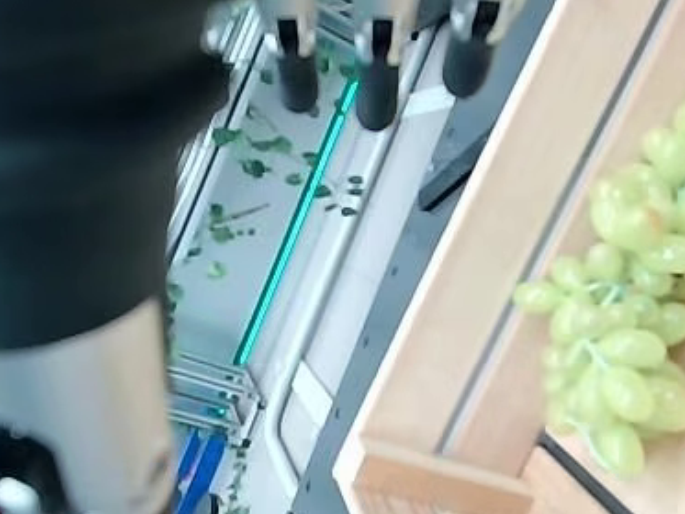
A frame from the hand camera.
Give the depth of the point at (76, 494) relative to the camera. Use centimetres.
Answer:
8.8 centimetres.
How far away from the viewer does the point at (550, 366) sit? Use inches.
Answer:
I'd say 13.2 inches.
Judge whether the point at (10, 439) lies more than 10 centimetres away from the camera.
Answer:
no
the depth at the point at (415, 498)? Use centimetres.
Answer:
Somewhere near 34.5 centimetres.
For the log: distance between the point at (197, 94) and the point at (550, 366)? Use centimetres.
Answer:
My estimate is 31.3 centimetres.
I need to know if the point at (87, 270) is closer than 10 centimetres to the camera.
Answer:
yes
